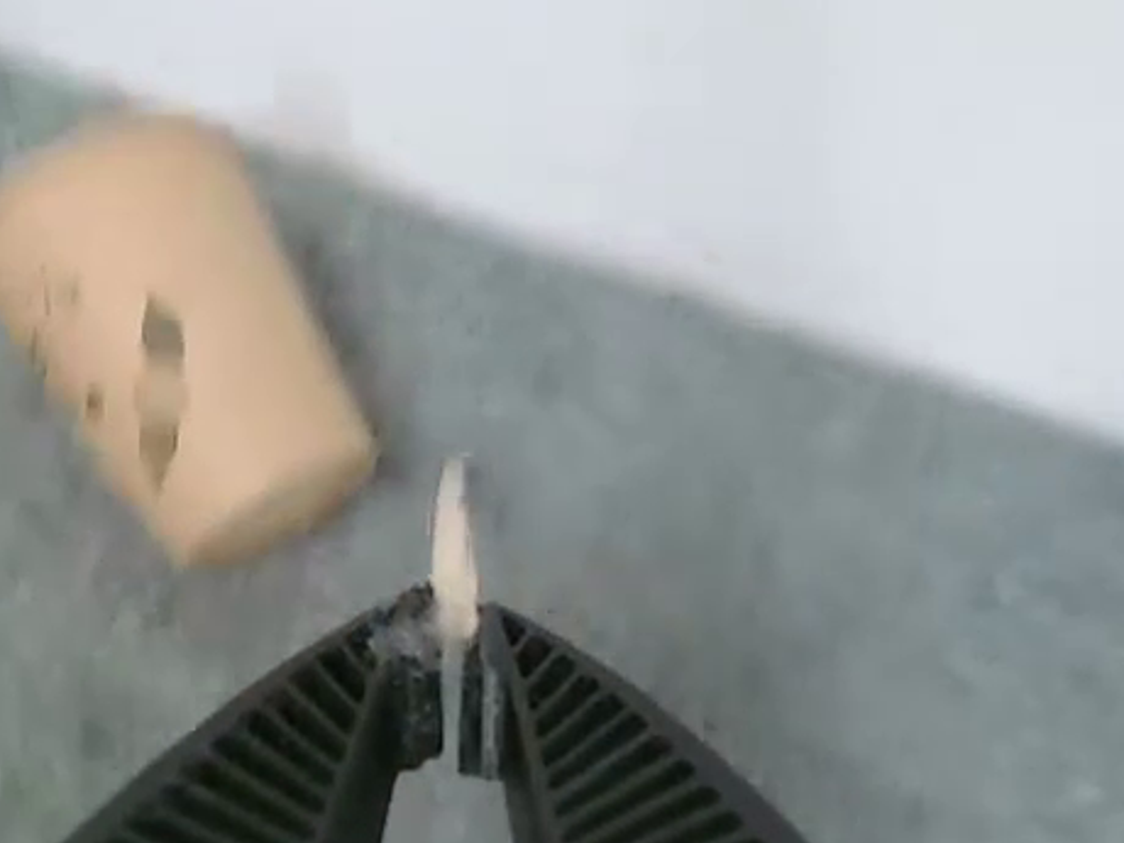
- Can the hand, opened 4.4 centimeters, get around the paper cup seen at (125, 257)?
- no
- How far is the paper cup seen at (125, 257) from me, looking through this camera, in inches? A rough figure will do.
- Depth: 9 inches.
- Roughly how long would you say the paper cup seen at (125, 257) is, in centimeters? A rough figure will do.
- close to 10 centimeters
